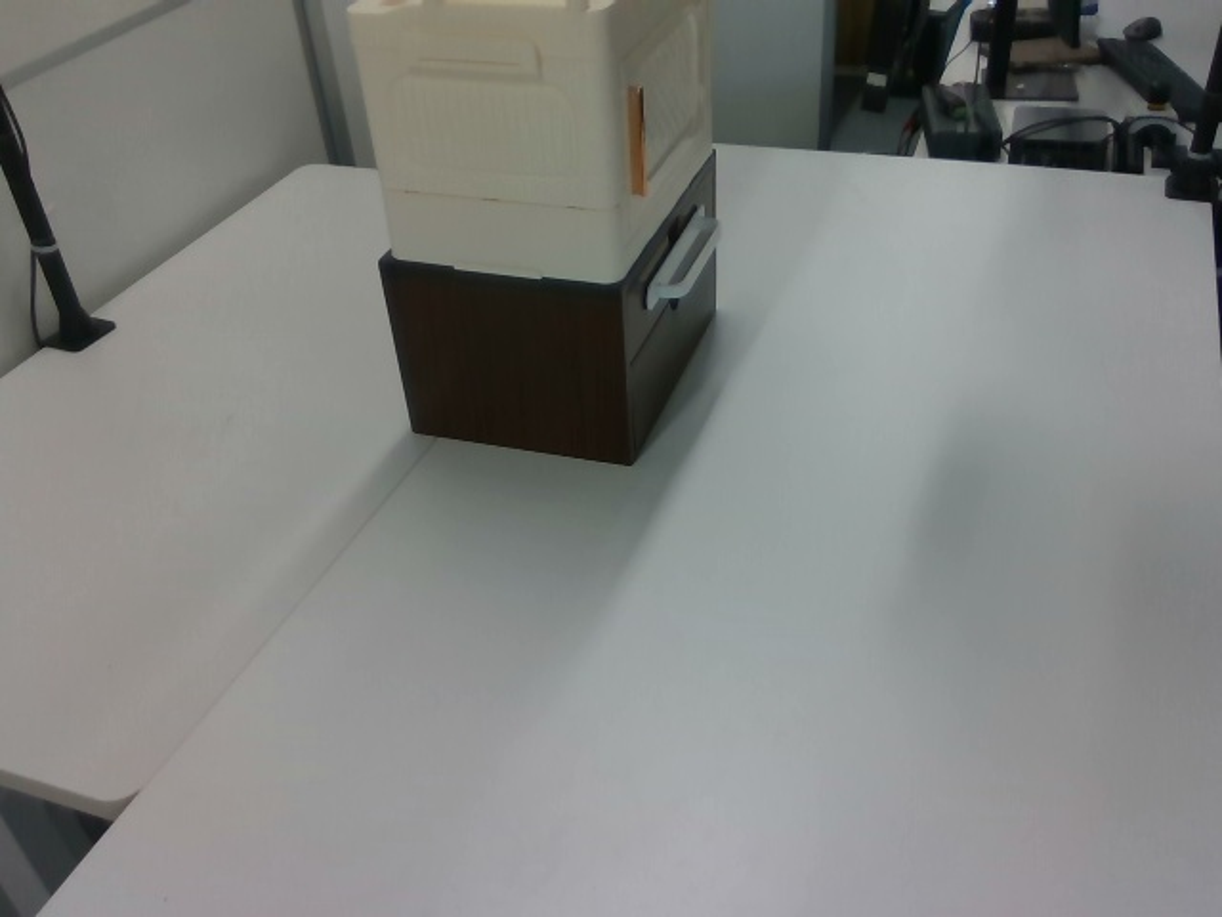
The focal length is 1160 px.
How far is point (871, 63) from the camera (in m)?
0.991
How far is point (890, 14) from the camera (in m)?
0.967
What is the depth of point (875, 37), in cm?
98.0
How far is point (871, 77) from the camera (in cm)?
101.5
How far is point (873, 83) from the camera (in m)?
1.017
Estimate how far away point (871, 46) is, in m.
0.984
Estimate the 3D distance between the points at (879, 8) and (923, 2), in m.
0.057
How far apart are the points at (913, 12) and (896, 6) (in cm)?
4.6
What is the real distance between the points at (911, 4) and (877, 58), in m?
0.056
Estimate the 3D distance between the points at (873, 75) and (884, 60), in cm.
2.6
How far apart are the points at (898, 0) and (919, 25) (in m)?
0.108
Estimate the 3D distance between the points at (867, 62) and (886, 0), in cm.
5.0
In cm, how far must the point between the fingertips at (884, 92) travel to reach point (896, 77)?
4.3
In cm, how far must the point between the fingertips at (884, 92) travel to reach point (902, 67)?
4.5
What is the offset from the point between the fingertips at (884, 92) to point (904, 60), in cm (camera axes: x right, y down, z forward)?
2.2, -3.6, 1.9
